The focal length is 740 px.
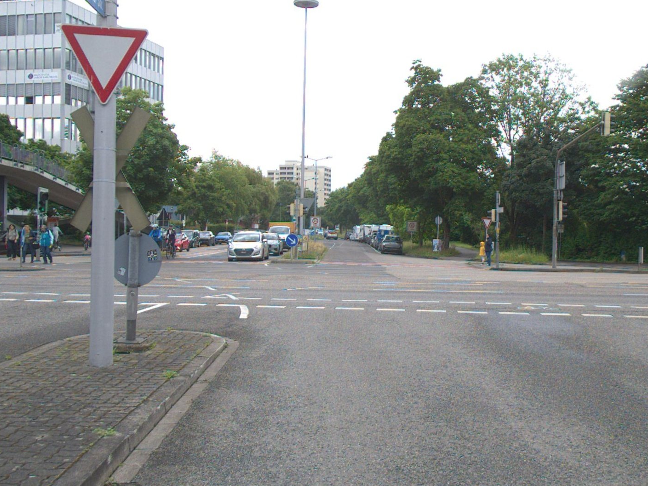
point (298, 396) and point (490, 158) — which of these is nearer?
point (298, 396)

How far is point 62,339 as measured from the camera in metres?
9.58

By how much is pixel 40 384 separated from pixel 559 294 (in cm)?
1309

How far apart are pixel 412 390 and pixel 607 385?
74.6 inches

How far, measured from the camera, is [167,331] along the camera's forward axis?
10.0m

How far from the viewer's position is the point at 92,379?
6913 mm

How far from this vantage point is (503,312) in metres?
12.5

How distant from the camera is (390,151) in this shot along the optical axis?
57.4 meters

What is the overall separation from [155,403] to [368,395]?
1.84 metres

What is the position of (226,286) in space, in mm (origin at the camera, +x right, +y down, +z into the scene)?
(-2441, 1025, 18727)

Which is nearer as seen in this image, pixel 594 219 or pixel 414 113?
pixel 594 219

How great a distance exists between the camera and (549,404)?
6315 millimetres

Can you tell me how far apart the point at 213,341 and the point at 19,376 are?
2572 millimetres

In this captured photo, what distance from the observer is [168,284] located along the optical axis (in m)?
19.1

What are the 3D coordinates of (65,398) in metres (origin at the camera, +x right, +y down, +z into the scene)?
(-2.09, 1.20, 6.16)

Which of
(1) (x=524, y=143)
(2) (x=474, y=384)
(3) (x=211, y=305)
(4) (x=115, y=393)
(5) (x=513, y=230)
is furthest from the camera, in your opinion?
(5) (x=513, y=230)

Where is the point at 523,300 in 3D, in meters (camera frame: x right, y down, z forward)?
(4.01, 1.12, 14.81)

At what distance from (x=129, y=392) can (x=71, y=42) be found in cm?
333

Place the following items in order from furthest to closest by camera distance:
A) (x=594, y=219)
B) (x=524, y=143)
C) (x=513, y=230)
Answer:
(x=513, y=230)
(x=524, y=143)
(x=594, y=219)

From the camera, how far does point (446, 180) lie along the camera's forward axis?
58062mm

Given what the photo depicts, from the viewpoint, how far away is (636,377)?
288 inches

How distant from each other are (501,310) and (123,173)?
104ft
